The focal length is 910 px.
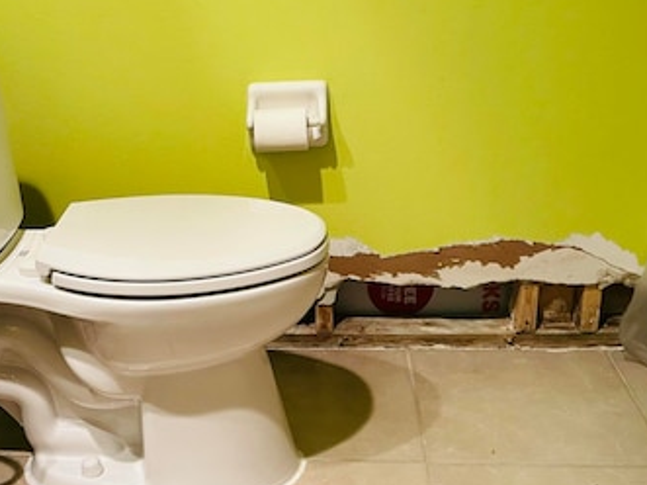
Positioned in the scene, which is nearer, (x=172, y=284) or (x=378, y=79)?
(x=172, y=284)

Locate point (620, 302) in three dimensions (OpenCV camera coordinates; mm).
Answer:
(605, 124, 1935)

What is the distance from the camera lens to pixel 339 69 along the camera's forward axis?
170cm

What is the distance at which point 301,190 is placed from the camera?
5.85 feet

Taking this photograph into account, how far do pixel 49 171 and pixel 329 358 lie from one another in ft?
2.20

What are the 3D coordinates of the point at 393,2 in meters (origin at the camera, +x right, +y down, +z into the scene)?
(0.12, -0.42, 1.66)

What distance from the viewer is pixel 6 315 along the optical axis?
1.41m

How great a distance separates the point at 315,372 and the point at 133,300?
0.65m

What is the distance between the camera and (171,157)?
175cm

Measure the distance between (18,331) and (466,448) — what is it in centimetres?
77

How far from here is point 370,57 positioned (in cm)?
169

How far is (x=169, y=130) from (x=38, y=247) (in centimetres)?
43

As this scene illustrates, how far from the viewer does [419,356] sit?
1862 millimetres

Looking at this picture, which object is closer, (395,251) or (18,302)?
(18,302)

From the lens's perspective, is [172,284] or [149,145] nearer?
[172,284]

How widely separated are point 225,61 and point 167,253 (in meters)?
0.55

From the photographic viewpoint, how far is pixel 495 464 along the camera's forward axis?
153cm

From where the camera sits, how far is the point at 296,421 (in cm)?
164

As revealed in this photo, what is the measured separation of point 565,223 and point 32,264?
1.02m

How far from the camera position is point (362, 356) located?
6.10ft

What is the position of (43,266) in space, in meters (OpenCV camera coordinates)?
(-0.40, 0.03, 1.29)
